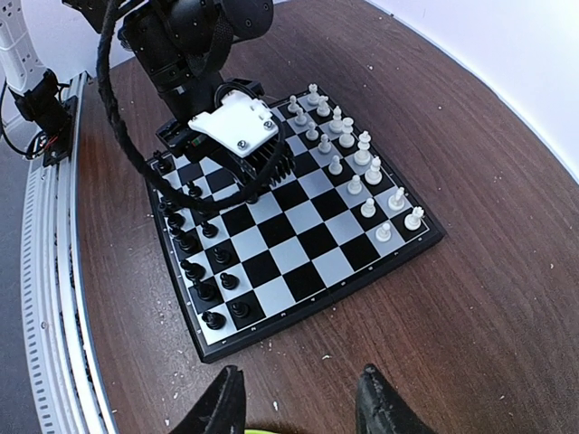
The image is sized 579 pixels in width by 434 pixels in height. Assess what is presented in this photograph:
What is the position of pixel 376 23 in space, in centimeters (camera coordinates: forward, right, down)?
(55.6, 17.7, -41.1)

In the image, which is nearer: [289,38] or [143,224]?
[143,224]

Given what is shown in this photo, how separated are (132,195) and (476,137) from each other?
0.498 metres

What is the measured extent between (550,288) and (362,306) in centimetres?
24.1

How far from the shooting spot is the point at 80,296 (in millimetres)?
319

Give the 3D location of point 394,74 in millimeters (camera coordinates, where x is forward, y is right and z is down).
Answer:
(461, 169, -235)

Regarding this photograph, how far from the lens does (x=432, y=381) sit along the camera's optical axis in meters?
0.250

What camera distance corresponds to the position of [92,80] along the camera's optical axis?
566 millimetres

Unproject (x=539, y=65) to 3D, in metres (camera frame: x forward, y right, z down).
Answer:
(0.341, 0.393, -0.239)

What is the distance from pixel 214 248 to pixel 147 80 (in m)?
0.417

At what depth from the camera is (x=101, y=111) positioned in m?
0.495

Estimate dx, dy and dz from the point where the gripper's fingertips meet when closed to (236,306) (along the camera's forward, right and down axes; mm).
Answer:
(189, -57, 33)

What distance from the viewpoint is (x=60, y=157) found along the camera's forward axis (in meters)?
0.436

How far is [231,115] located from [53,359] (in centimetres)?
36.9

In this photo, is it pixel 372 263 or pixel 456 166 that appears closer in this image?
pixel 372 263

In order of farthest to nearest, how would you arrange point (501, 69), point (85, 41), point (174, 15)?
point (85, 41)
point (501, 69)
point (174, 15)

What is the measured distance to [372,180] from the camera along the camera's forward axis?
336 millimetres

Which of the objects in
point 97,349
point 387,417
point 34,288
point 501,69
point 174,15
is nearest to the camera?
point 387,417

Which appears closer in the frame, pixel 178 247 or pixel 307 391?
pixel 307 391

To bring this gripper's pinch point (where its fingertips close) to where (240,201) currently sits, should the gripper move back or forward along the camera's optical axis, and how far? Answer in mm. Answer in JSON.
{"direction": "forward", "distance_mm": 111}

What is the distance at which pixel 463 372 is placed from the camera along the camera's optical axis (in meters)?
0.249

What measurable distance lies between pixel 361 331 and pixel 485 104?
1.353 ft

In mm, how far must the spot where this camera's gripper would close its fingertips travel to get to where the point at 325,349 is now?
202

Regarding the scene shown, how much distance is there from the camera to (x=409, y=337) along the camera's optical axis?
274 mm

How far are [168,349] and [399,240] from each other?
0.884 feet

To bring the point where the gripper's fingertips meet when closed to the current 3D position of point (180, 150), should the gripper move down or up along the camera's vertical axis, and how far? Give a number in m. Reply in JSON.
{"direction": "up", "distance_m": 0.109}

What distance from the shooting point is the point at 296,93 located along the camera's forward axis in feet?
1.481
